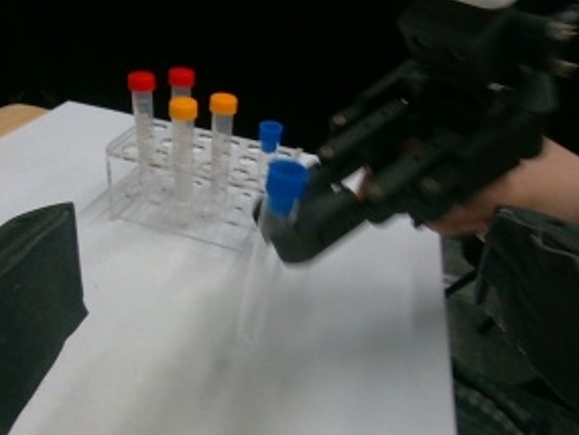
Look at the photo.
Input: Estimate the distance between the camera and the blue cap seen at x=287, y=171.
(A) 51 cm
(B) 30 cm
(C) 18 cm
Output: (C)
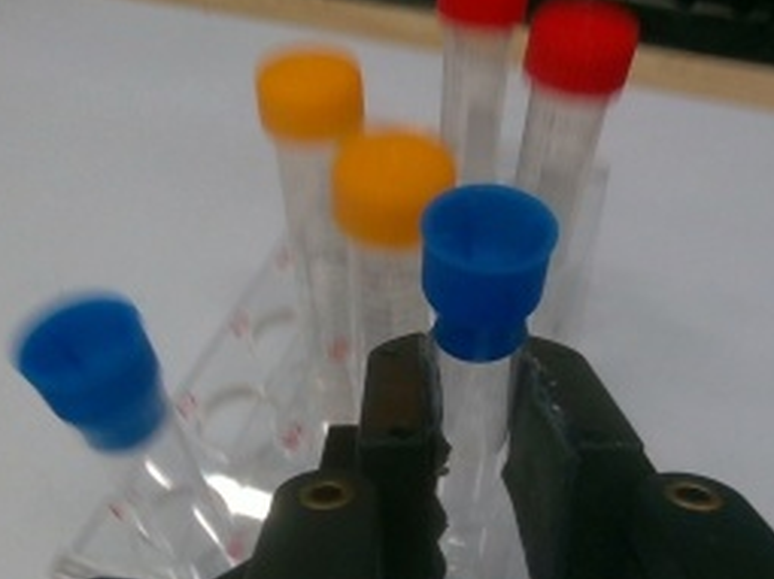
Input: Estimate the distance between the camera and the blue cap seen at x=490, y=228.
(A) 7 cm
(B) 5 cm
Output: (A)
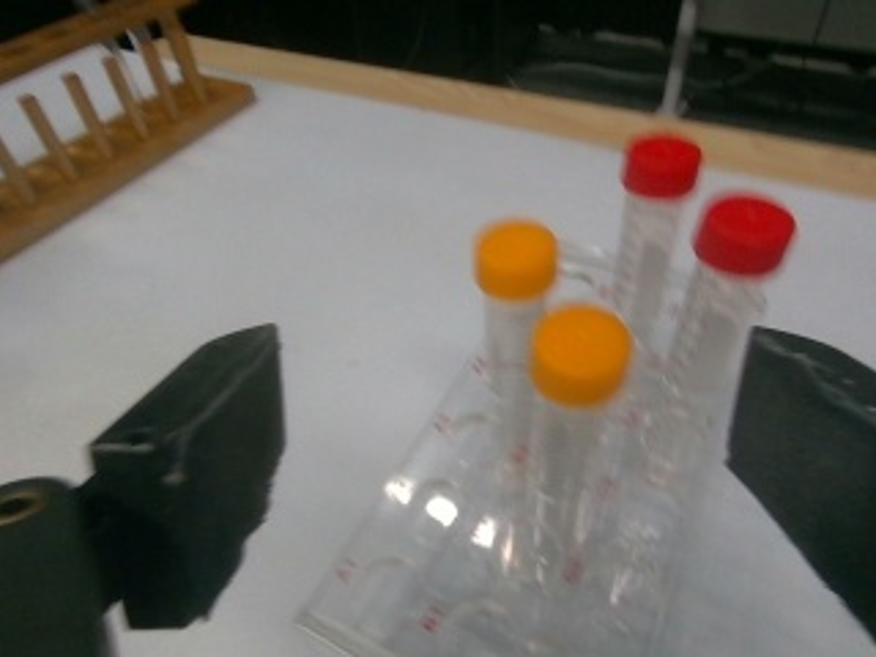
Input: Estimate the distance between the camera and the smooth orange screw cap seen at x=578, y=362.
(A) 17 cm
(B) 12 cm
Output: (B)
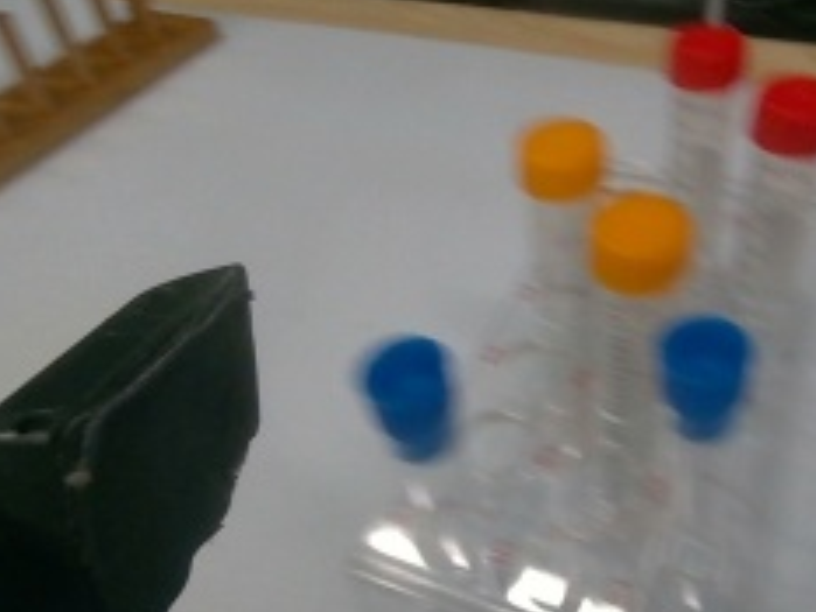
Input: Estimate the distance between the camera and the blue cap seen at x=705, y=354.
(A) 8 cm
(B) 13 cm
Output: (B)
